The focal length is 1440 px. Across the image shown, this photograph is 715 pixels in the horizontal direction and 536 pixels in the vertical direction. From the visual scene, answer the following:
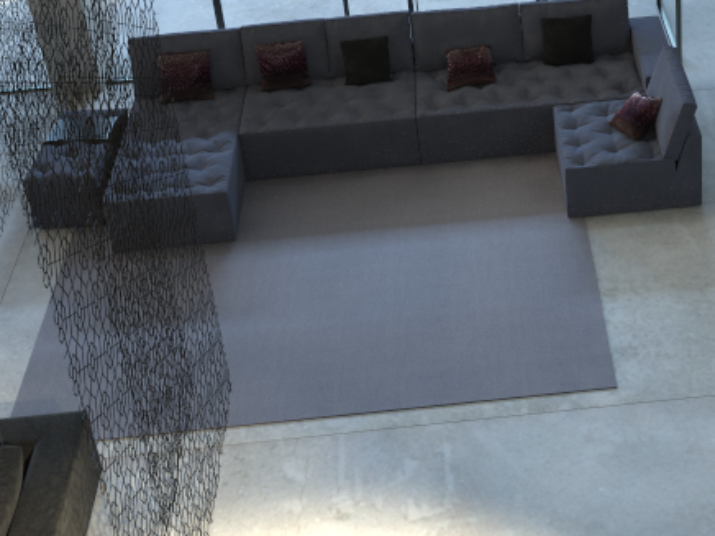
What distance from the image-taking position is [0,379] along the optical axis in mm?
9487

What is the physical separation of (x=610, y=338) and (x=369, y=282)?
170 centimetres

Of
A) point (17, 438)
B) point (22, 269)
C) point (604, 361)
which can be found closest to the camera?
point (17, 438)

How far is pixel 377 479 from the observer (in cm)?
834

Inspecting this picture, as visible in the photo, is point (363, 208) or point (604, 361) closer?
point (604, 361)

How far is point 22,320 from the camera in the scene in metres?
9.94

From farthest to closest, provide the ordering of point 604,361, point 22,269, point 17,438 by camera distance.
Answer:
point 22,269 → point 604,361 → point 17,438

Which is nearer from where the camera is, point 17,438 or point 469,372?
point 17,438

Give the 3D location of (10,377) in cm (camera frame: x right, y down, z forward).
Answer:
(-213, 65, 948)

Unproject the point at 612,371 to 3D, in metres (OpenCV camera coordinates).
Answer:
(1.53, 0.62, 8.75)

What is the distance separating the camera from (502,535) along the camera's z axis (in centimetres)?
789

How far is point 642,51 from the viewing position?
10.6 meters

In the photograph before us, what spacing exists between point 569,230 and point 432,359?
5.06 ft

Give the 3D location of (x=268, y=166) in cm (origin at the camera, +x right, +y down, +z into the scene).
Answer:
(-66, -76, 1084)

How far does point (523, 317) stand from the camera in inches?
365

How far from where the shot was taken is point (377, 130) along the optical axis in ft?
34.9

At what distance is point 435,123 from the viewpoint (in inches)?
417

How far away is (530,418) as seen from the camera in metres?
8.54

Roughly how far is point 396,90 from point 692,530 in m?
4.41

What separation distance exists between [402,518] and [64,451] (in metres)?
1.81

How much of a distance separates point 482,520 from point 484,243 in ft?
8.08

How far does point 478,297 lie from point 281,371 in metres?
1.35
